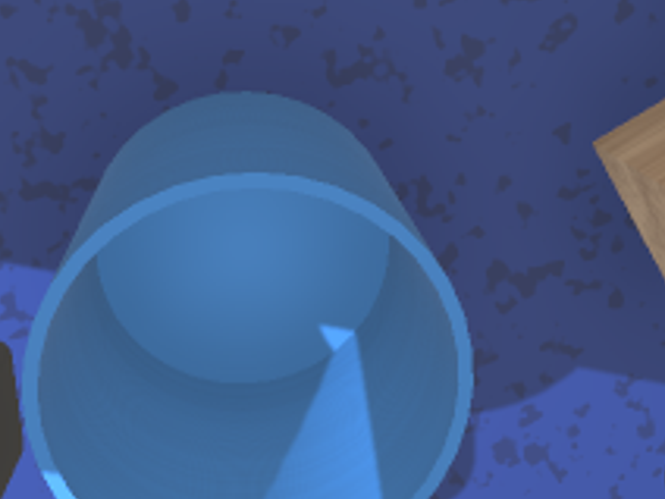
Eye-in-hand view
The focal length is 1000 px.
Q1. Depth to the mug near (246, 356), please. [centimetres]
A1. 29.8cm.

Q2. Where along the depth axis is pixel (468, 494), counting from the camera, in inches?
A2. 12.8in.

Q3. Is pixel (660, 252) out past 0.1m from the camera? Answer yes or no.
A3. Yes.

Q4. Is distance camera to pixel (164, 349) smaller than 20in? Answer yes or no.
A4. Yes.

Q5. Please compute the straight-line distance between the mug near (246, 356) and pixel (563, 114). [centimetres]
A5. 11.7cm.

